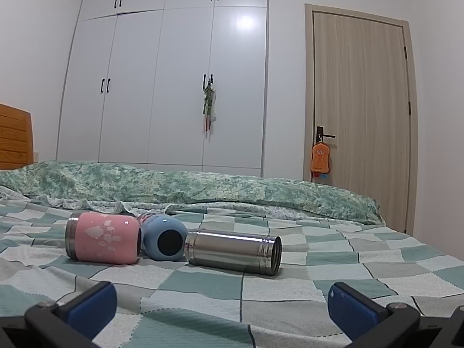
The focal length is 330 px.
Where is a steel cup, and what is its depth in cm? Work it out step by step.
Position in the image: (234, 251)
Edge pixels: (185, 248), (281, 257)
Size in pixels = √((281 - 185)² + (257 - 248)²) = 96 px
Real size ≈ 16.1 cm
Distance = focal length · real size / size in pixels = 330 · 16.1 / 96 = 55.3 cm
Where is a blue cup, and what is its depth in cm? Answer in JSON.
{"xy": [164, 238], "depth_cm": 55.3}
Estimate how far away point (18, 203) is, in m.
1.000
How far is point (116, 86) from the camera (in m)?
2.472
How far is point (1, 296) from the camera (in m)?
0.284
